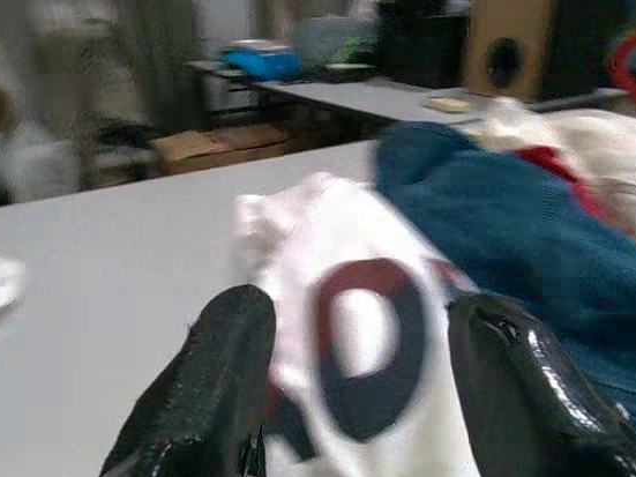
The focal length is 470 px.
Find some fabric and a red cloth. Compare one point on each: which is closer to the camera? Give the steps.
Fabric: at (507, 220), depth ≈ 31.0 cm
Red cloth: at (543, 156), depth ≈ 41.7 cm
Comparison: 31.0 < 41.7
Closer to the camera: fabric
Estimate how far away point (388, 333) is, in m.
0.231
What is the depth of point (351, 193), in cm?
37.2
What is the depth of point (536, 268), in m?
0.288
